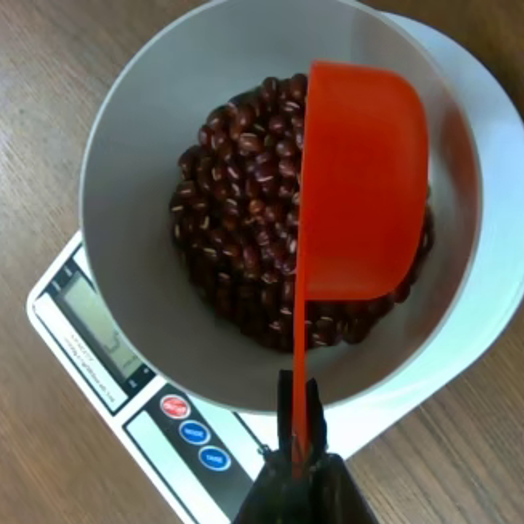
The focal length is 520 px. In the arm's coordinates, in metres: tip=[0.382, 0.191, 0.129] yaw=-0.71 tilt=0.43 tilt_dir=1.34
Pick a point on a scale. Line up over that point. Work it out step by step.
Scale: pixel (194, 441)
Going straight down, the gripper lands at: (352, 403)
Error right in the picture ≈ -0.080 m
Error up in the picture ≈ -0.041 m
Picture right, in the arm's axes = (cos(yaw), sin(yaw)) = (cos(-0.71), sin(-0.71)) = (0.758, -0.652)
Picture up, in the arm's axes = (-sin(yaw), cos(yaw)) = (0.652, 0.758)
Move = error right × picture right + error up × picture up = -0.080 × (0.758, -0.652) + (-0.041) × (0.652, 0.758) = (-0.087, 0.021) m
Goal = tip + move = (0.382, 0.191) + (-0.087, 0.021) = (0.295, 0.212) m
Length of the move = √((-0.087)² + 0.021²) = 0.089 m
Lined up to begin with (within 0.02 m)? 0.089 ≥ 0.02, so no
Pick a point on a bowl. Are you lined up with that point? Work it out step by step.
Bowl: pixel (241, 40)
Going straight down, the gripper lands at: (352, 403)
Error right in the picture ≈ -0.038 m
Error up in the picture ≈ 0.107 m
Picture right, in the arm's axes = (cos(yaw), sin(yaw)) = (cos(-0.71), sin(-0.71)) = (0.758, -0.652)
Picture up, in the arm's axes = (-sin(yaw), cos(yaw)) = (0.652, 0.758)
Move = error right × picture right + error up × picture up = -0.038 × (0.758, -0.652) + 0.107 × (0.652, 0.758) = (0.041, 0.106) m
Goal = tip + move = (0.382, 0.191) + (0.041, 0.106) = (0.423, 0.297) m
Length of the move = √(0.041² + 0.106²) = 0.114 m
Lined up (within 0.02 m)? 0.114 ≥ 0.02, so no
